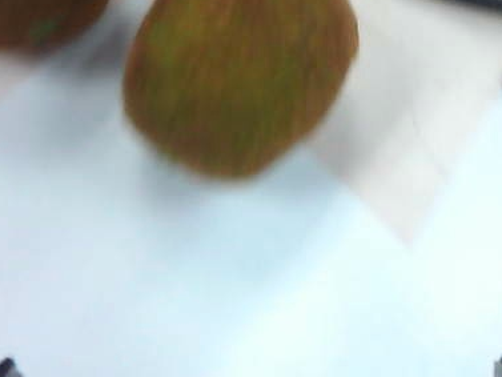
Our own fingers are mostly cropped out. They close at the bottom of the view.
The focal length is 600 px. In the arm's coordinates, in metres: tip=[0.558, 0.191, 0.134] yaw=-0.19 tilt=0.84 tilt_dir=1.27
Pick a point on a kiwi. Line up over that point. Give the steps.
Kiwi: pixel (243, 52)
Spot straight below the gripper: (250, 338)
Gap right in the picture ≈ -0.006 m
Gap up in the picture ≈ 0.068 m
Picture right, in the arm's axes = (cos(yaw), sin(yaw)) = (cos(-0.19), sin(-0.19)) = (0.982, -0.189)
Picture up, in the arm's axes = (-sin(yaw), cos(yaw)) = (0.189, 0.982)
Move = gap right × picture right + gap up × picture up = -0.006 × (0.982, -0.189) + 0.068 × (0.189, 0.982) = (0.007, 0.068) m
Target = tip + move = (0.558, 0.191) + (0.007, 0.068) = (0.565, 0.259) m
Length of the move = √(0.007² + 0.068²) = 0.068 m
Lined up already (within 0.02 m)? 0.068 ≥ 0.02, so no
